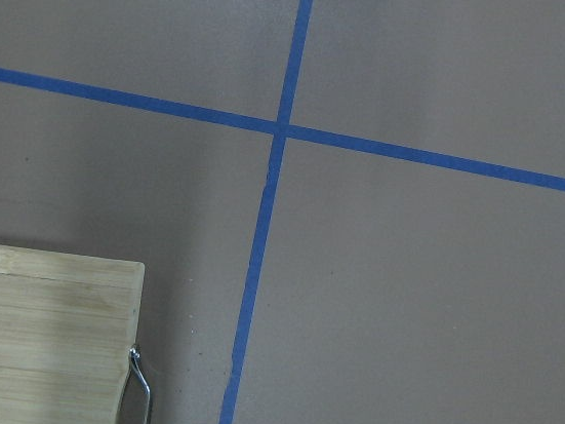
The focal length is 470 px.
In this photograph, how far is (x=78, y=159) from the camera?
1.190 ft

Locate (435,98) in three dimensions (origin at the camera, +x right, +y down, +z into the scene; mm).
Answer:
(124, -92, 386)

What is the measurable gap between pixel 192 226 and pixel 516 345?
0.280 m

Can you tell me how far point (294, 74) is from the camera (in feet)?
1.236

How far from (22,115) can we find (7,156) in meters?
0.033

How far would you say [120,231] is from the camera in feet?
1.198

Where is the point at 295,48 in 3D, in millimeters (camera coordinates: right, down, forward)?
(11, -130, 377)

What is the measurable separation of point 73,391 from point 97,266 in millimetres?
94

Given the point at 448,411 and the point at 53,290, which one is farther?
the point at 448,411

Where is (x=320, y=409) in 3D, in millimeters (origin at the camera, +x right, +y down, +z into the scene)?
(30, 157, 377)

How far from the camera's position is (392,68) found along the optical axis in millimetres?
383

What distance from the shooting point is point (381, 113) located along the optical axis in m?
0.382

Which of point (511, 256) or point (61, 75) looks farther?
point (511, 256)

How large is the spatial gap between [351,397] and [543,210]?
0.719 feet

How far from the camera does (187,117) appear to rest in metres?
0.370

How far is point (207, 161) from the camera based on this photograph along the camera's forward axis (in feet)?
1.217

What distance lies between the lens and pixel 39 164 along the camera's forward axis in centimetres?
36.0

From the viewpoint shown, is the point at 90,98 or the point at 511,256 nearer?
the point at 90,98

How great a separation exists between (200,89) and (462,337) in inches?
11.39

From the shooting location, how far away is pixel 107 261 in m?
0.349

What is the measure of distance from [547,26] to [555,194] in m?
0.139
